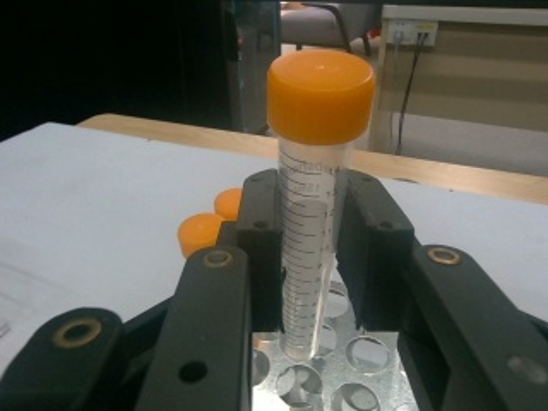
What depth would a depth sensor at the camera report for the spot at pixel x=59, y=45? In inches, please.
40.9 inches
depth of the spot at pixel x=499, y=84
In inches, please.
50.7 inches
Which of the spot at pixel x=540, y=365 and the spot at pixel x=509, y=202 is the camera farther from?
the spot at pixel x=509, y=202
